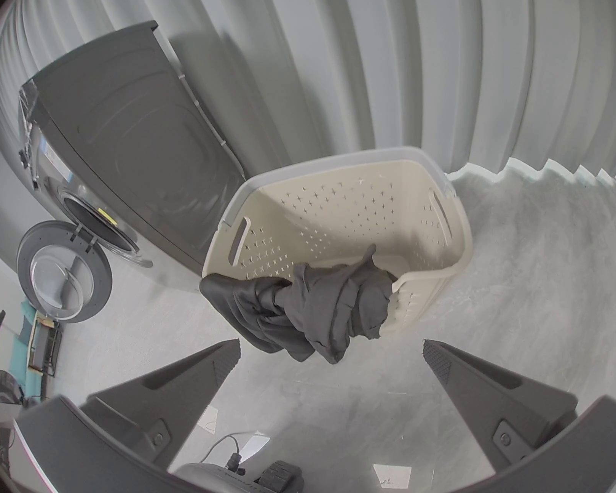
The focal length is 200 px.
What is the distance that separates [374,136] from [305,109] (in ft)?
0.907

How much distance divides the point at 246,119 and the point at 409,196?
657mm

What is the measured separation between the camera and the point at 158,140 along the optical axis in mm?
391

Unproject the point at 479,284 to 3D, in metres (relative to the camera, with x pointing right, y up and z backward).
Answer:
(0.470, -0.110, -0.425)

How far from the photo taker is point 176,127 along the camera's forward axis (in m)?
0.432

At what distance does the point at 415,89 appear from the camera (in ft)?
1.511

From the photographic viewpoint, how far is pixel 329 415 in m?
0.400

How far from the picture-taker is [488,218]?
0.509 meters

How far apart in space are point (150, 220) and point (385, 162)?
1.718 ft

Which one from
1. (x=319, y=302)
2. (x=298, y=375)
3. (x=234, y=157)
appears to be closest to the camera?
(x=319, y=302)

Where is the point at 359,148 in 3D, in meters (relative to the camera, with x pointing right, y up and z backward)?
(0.189, 0.368, -0.678)

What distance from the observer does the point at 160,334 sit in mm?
745

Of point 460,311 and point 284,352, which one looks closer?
point 460,311

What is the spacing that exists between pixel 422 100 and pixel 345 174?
47.0 cm

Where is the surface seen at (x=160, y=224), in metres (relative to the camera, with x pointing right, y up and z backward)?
(-0.356, 0.050, -0.419)

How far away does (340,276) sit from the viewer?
0.787ft

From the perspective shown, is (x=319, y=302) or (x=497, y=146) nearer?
(x=319, y=302)

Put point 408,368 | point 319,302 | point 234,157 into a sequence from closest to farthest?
point 319,302 < point 408,368 < point 234,157

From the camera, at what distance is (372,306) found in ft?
0.736

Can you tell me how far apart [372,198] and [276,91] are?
0.507 m

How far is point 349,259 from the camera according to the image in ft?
1.938

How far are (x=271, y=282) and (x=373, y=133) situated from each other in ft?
2.216
